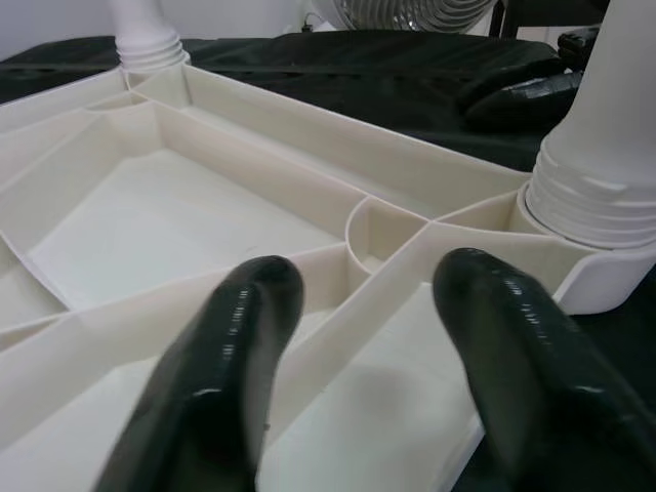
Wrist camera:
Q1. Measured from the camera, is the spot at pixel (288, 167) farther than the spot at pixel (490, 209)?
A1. Yes

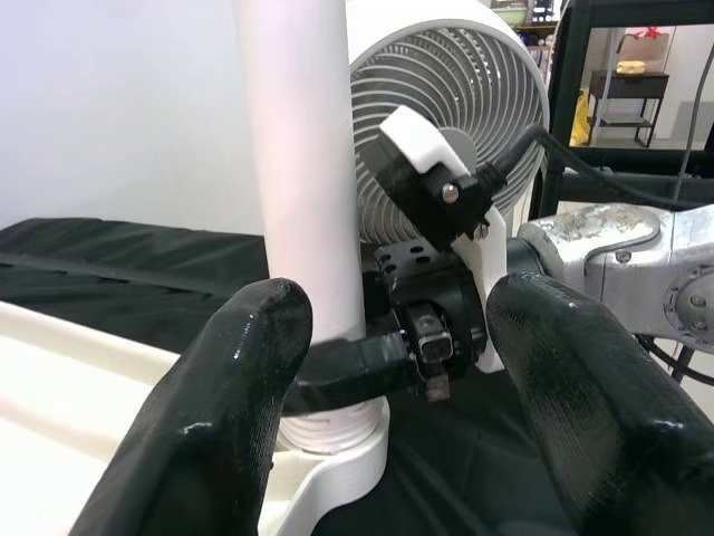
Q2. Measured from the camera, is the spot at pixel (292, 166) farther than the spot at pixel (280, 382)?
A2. Yes

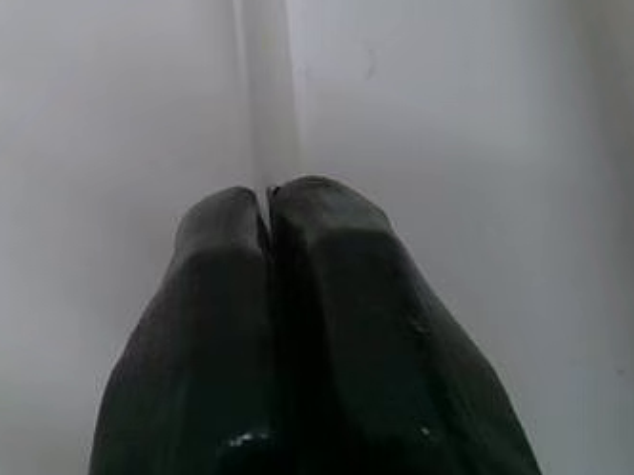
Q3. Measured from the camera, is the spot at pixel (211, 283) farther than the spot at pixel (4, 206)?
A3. No

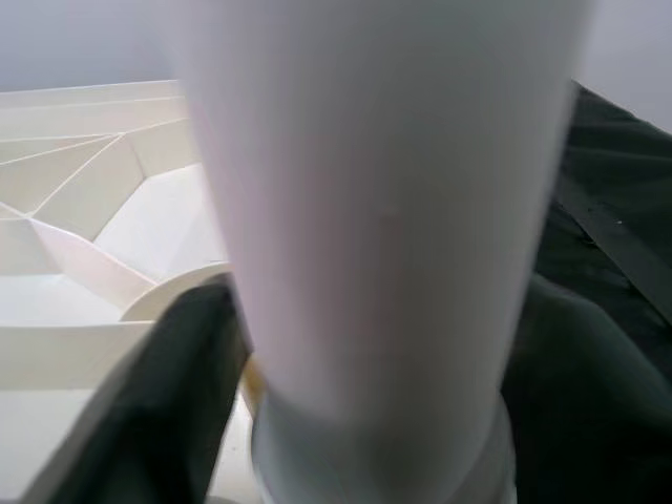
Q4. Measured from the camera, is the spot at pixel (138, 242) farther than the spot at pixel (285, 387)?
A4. Yes

